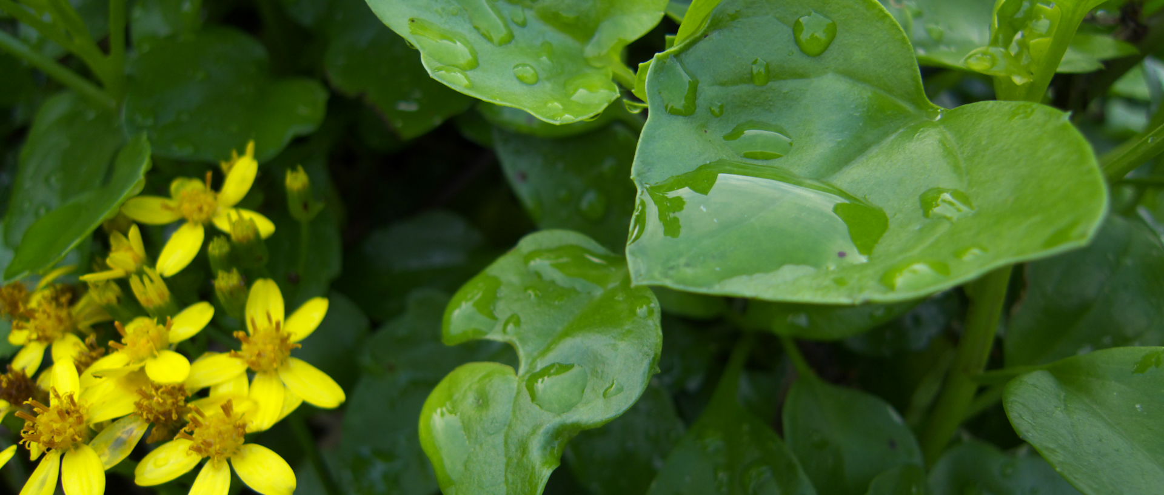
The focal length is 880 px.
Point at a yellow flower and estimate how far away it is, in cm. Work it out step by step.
Position in the image: (199, 211)
Edge pixels: (157, 257), (257, 169)
Apparent size = sqrt((257 - 157)^2 + (257 - 169)^2) = 133 px
Physical size: about 1.9 cm
Distance from the camera = focal length * physical size / apparent size = 880 * 1.9 / 133 = 12.6 cm
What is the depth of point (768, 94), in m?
0.095
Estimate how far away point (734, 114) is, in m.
0.094
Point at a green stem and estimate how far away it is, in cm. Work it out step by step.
Position in the image: (967, 362)
Edge pixels: (928, 464), (1000, 268)
Apparent size = sqrt((1000 - 928)^2 + (464 - 268)^2) = 209 px
Physical size: about 2.9 cm
Distance from the camera = focal length * physical size / apparent size = 880 * 2.9 / 209 = 12.2 cm
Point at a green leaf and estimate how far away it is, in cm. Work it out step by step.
Position in the image: (217, 98)
Edge pixels: (128, 88), (321, 109)
Apparent size = sqrt((321 - 128)^2 + (109 - 88)^2) = 194 px
Physical size: about 3.1 cm
Distance from the camera = focal length * physical size / apparent size = 880 * 3.1 / 194 = 14.1 cm
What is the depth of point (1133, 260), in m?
0.122
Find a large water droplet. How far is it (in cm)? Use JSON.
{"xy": [759, 141], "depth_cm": 9.4}
